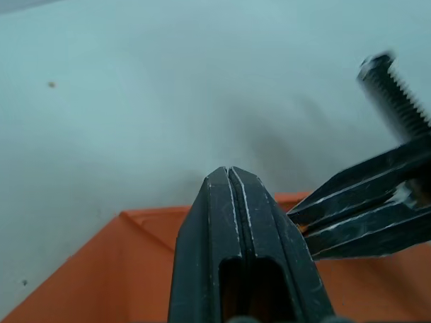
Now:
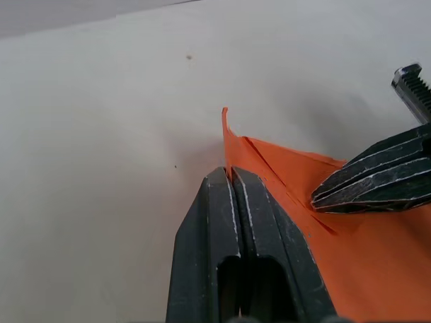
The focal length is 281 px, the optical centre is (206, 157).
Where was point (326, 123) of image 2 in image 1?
[246, 151]
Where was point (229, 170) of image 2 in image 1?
on the gripper
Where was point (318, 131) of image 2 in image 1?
hidden
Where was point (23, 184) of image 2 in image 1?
out of view
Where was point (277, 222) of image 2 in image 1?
on the gripper
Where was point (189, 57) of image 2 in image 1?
[54, 80]
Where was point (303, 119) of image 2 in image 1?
[215, 151]
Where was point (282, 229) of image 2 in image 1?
on the gripper
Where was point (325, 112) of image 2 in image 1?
[245, 133]
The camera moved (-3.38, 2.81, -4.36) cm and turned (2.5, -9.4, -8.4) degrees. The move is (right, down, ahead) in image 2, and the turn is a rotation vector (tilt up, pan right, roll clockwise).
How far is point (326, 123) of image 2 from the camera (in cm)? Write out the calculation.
Same point in image 1: (246, 151)
Lens distortion: small
Corrected for the turn = (246, 151) rotated by (-2.5, 9.4, 8.4) degrees = (294, 173)
Parallax in y = 173 - 123 = 50 px
Pixels from centre = 173 - 157 = 16 px
Depth = (focal length * move down - pixels from centre * move ahead) / parallax = (281 * 2.81 - 16 * (-4.36)) / 50 = (789.61 - (-69.76)) / 50 = 859.37 / 50 = 17.2 cm
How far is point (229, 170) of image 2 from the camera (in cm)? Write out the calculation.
Same point in image 1: it moves with the camera, so can't triangulate
Depth by eye: about 8.7 cm
